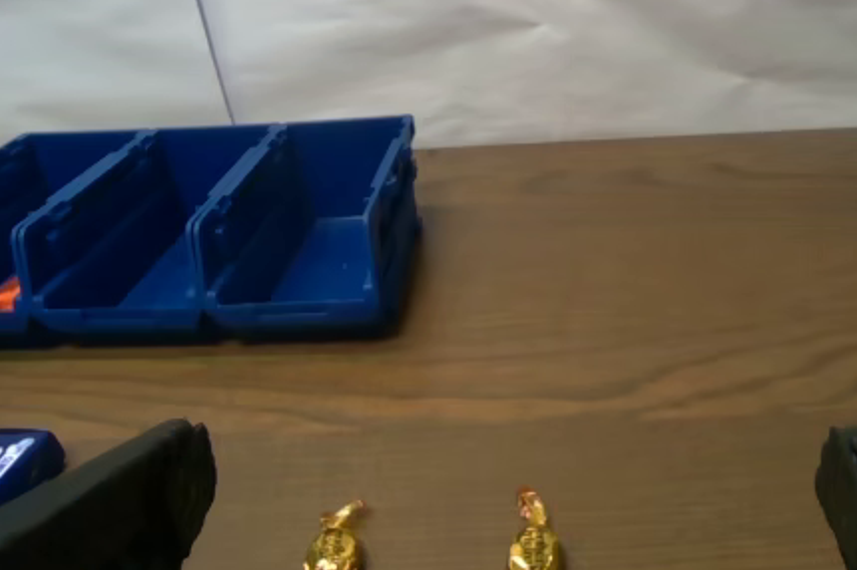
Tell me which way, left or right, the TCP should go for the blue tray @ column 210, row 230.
Left
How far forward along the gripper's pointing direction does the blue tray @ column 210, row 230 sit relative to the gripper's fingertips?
23.9 cm
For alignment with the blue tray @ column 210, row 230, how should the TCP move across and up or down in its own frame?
17.7 cm left, then 9.8 cm down
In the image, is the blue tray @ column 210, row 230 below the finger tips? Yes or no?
No
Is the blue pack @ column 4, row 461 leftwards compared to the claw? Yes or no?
Yes
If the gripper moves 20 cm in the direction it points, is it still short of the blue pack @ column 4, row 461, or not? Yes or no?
No
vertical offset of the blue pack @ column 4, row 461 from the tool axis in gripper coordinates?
15.2 cm down
